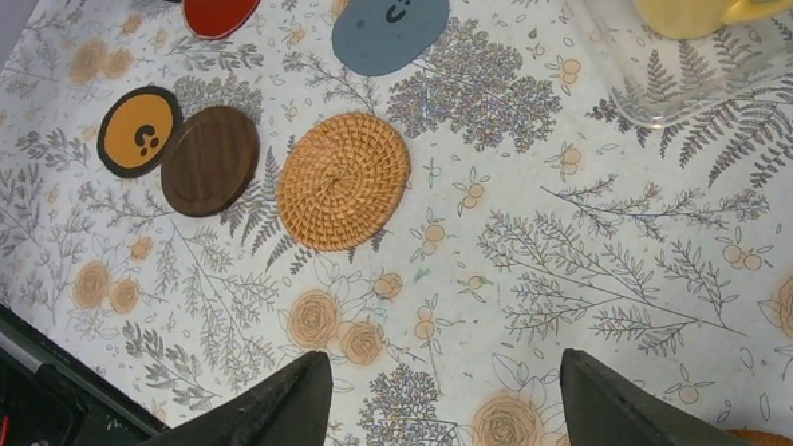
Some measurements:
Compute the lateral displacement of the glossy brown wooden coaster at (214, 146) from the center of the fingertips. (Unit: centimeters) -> left 17.6 cm
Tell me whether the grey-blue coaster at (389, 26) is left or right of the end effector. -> left
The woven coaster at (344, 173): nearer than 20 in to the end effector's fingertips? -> yes
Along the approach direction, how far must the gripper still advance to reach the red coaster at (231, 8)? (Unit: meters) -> approximately 0.400 m
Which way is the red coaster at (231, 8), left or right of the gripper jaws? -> left
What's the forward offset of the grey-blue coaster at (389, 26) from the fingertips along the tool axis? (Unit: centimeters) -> approximately 32.8 cm
